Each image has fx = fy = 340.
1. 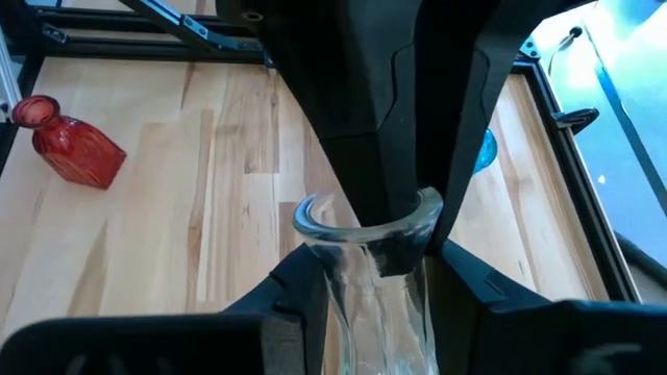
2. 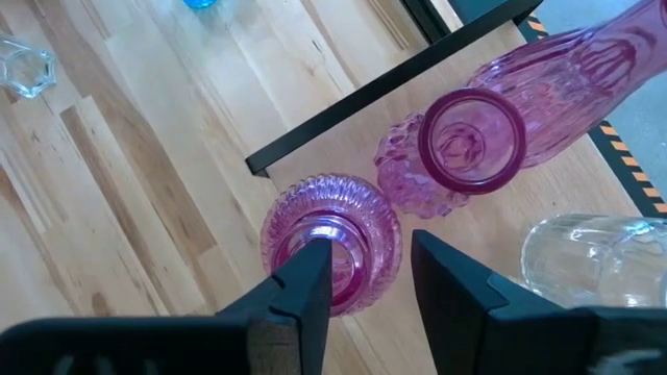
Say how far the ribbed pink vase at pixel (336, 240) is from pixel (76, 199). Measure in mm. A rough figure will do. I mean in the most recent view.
417
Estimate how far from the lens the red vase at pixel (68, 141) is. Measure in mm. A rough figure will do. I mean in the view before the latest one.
339
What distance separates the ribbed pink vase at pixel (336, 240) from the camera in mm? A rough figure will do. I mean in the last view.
102
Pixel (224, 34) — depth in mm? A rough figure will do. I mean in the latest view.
389
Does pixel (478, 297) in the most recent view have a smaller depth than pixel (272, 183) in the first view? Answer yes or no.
Yes
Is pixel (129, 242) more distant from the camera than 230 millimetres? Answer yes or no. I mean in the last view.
Yes
